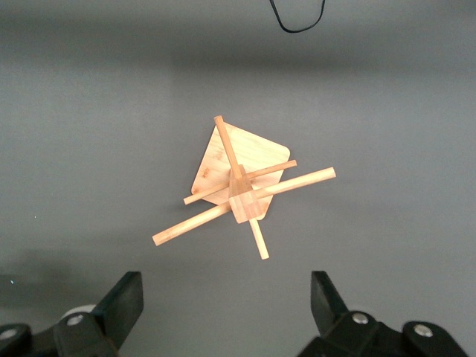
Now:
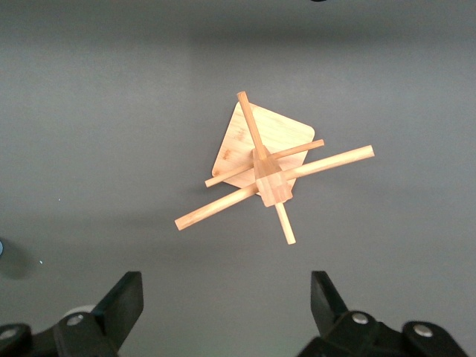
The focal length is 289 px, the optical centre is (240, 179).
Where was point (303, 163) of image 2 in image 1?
[279, 181]
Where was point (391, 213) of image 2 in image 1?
[362, 229]
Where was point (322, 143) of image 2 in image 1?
[295, 164]
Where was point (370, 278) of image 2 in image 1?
[344, 292]
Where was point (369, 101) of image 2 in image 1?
[340, 124]
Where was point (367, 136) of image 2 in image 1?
[338, 156]
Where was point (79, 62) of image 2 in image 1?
[62, 82]
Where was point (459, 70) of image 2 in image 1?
[418, 98]
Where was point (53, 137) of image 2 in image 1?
[32, 154]
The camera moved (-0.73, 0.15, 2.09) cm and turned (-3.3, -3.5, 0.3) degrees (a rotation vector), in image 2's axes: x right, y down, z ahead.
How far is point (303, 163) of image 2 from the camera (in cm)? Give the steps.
In image 1: (279, 181)
Lens distortion: small
Without the rotation = (279, 181) rotated by (3.3, 3.5, -0.3) degrees = (297, 164)
Parallax in x = 297 − 303 = -6 px, too small to triangulate
Depth by eye ≈ 57.7 cm
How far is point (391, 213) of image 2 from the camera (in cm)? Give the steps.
In image 1: (362, 229)
Lens distortion: small
Without the rotation = (362, 229) rotated by (3.3, 3.5, -0.3) degrees = (382, 212)
Parallax in x = 382 − 391 = -9 px, too small to triangulate
Depth by eye ≈ 58.7 cm
